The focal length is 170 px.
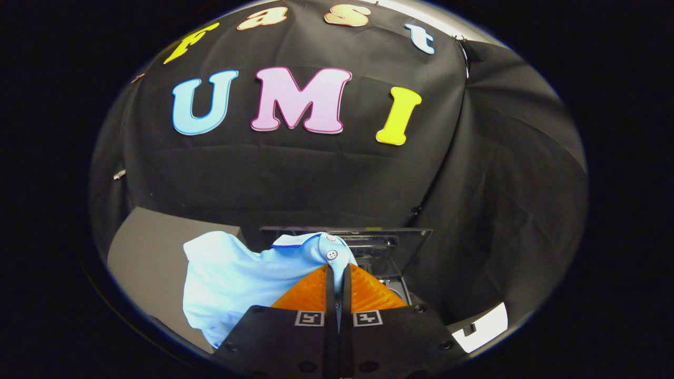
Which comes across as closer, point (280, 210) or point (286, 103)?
point (286, 103)

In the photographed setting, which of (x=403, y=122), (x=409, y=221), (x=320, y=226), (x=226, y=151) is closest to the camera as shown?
(x=226, y=151)

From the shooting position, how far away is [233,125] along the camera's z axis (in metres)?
0.514

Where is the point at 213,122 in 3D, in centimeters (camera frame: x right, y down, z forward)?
(-49.7, -33.4, 47.5)

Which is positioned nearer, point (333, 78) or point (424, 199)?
point (333, 78)

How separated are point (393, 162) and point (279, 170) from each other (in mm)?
495

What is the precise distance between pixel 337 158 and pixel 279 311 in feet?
2.210

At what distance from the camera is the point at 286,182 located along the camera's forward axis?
0.707 m

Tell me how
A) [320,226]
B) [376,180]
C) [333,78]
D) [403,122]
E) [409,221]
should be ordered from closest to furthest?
[333,78]
[403,122]
[376,180]
[320,226]
[409,221]

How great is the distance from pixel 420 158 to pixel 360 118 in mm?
369

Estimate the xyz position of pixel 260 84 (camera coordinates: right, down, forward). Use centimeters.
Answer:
(-28.9, -46.7, 44.5)

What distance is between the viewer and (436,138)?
0.696 m

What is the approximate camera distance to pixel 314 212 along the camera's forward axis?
0.831 metres

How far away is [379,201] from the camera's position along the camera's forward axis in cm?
86.2

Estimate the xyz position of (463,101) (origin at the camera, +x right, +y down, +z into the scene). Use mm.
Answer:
(629, -556, 574)

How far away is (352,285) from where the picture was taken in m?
0.101

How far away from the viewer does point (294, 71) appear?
1.455ft

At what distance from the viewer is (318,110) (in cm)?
55.9

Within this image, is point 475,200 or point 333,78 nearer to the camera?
point 333,78

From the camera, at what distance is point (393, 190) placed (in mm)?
835

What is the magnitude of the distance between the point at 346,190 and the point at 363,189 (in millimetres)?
83

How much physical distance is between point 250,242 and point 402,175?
92.3 centimetres

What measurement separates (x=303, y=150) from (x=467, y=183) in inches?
30.12
